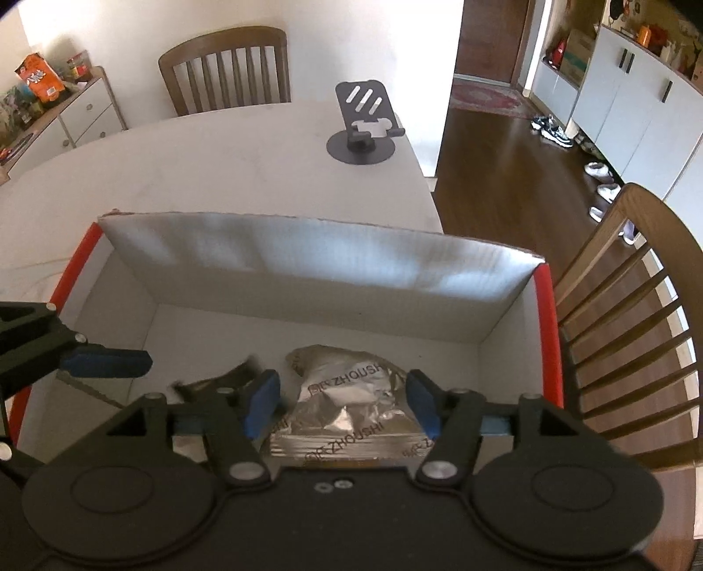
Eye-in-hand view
- more remote of the dark phone stand seen at (363, 128) and the open white cardboard box seen at (308, 264): the dark phone stand
- more remote of the spot at (391, 96) and the spot at (477, 302): the spot at (391, 96)
- more remote of the spot at (364, 100) and the spot at (220, 147): the spot at (220, 147)
